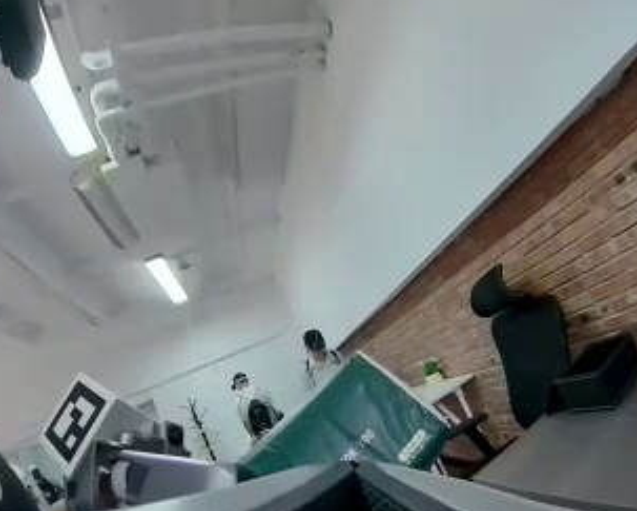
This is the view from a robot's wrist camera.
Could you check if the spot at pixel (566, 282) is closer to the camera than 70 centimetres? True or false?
False
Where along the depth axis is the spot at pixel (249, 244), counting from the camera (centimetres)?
389.6 centimetres
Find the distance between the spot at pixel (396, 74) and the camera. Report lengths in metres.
1.328 metres
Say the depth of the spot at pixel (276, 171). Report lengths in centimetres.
298.1 centimetres
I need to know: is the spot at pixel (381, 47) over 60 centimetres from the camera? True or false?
True
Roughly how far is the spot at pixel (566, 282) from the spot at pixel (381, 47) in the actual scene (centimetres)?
127.7 centimetres
